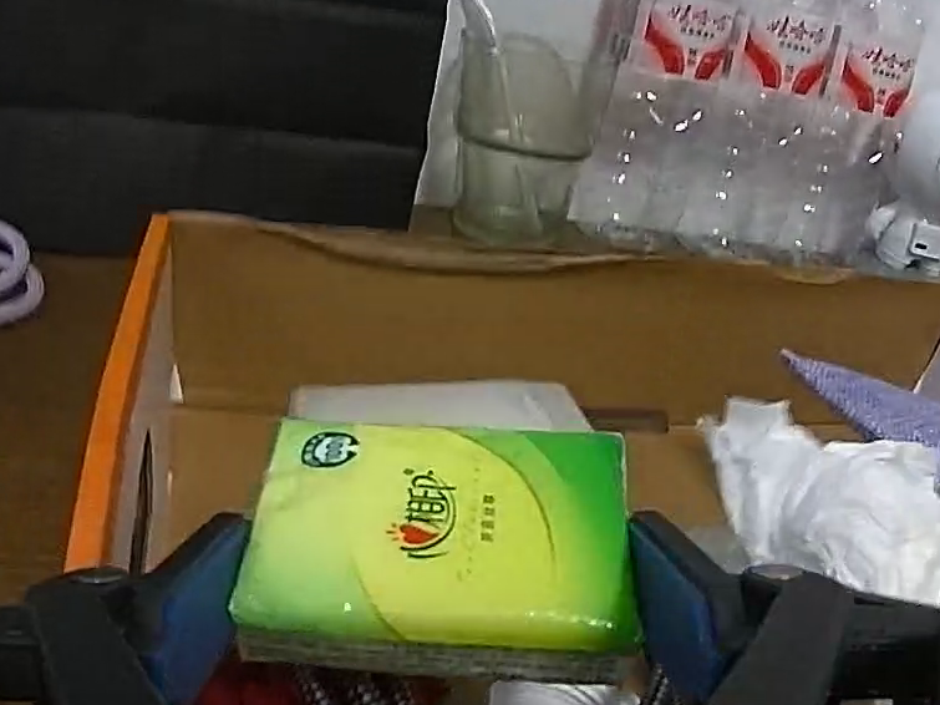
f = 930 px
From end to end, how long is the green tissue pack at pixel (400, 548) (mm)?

Estimated 58 millimeters.

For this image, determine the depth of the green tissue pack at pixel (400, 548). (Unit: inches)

I'd say 5.5 inches.

